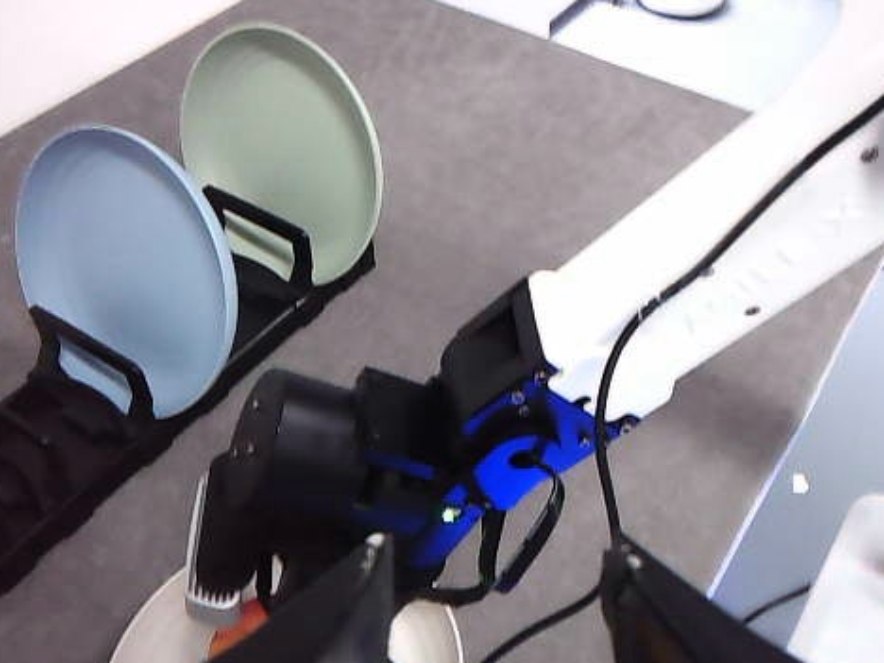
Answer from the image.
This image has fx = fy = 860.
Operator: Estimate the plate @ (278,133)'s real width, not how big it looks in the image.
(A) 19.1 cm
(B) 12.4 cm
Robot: A
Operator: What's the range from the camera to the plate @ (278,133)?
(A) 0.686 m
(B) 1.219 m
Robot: A
